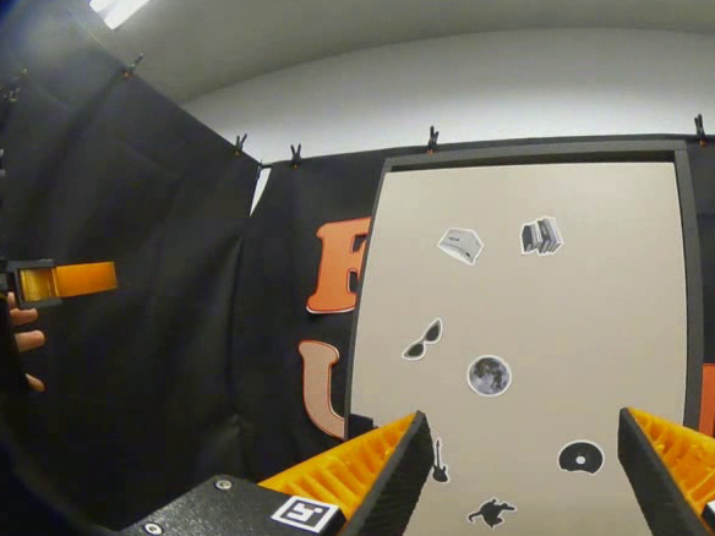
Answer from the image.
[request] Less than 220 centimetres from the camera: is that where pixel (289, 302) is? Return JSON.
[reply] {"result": true}
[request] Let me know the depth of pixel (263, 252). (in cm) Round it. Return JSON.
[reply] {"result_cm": 113}
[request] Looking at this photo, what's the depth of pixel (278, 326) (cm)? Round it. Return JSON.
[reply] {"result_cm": 105}
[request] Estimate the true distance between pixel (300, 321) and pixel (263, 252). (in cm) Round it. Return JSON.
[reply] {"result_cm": 26}
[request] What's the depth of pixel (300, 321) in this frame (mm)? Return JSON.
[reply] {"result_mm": 1023}
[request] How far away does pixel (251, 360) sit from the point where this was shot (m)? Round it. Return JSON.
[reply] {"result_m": 1.06}
